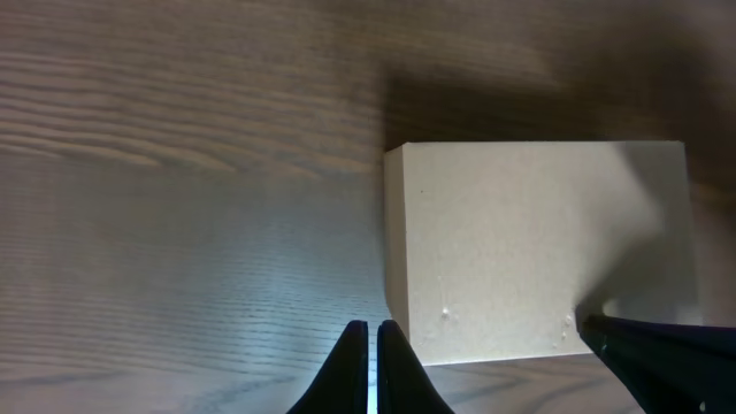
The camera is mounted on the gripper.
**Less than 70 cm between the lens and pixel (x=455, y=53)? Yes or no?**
Yes.

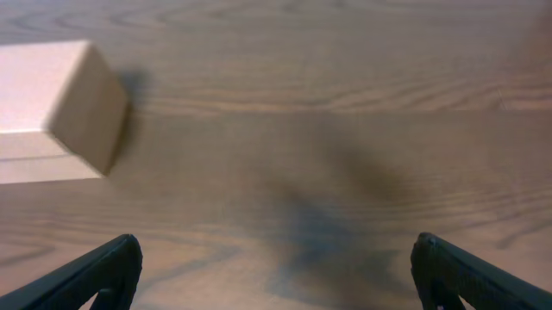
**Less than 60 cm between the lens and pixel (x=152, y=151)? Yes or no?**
Yes.

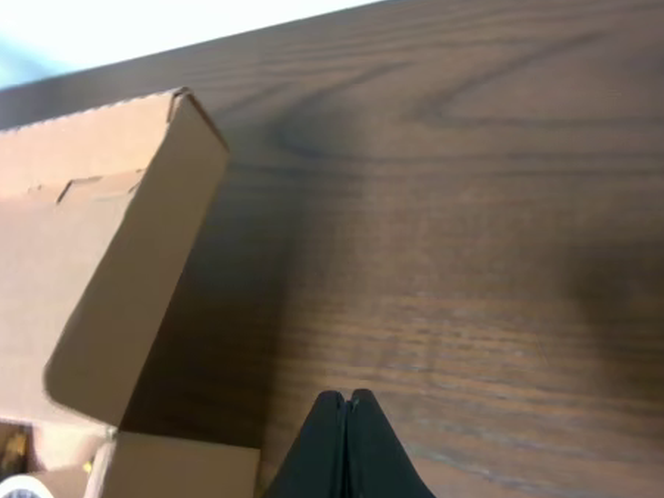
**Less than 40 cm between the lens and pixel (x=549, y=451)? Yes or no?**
Yes.

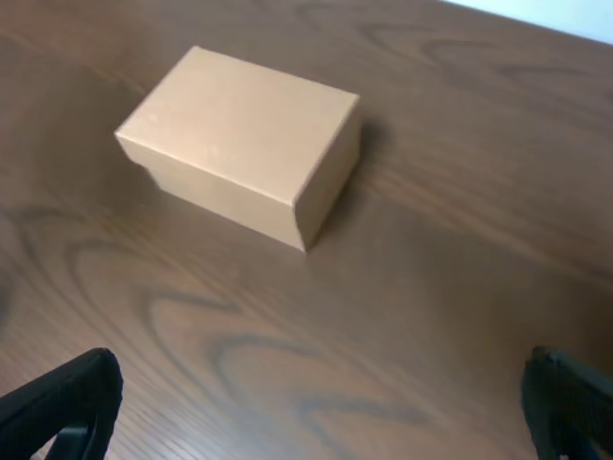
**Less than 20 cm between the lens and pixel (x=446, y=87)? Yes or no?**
No.

